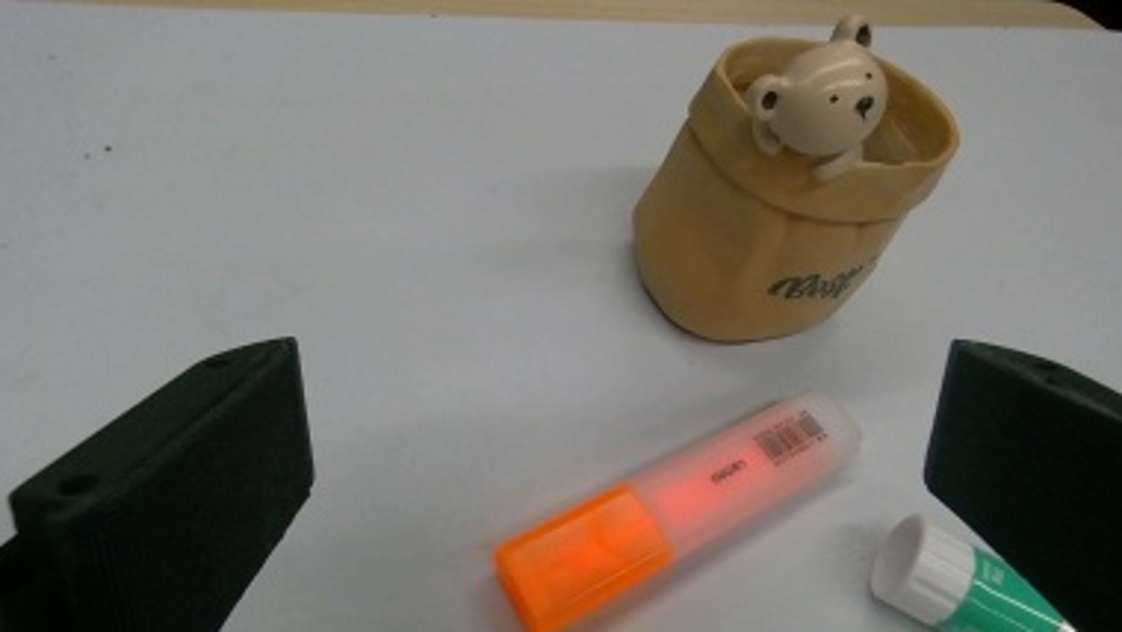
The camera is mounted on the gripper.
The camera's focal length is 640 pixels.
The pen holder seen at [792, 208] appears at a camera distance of 18 cm.
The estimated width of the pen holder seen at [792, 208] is 10 cm.
